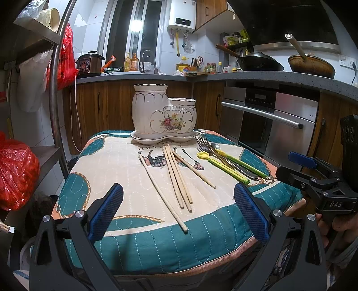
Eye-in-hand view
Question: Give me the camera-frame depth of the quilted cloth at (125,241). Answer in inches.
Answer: 4.3 in

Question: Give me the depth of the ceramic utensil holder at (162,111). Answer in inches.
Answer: 12.5 in

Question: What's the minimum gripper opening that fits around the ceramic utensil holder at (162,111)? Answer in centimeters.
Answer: 16.8 cm

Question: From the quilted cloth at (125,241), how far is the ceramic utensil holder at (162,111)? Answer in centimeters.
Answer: 27.5 cm

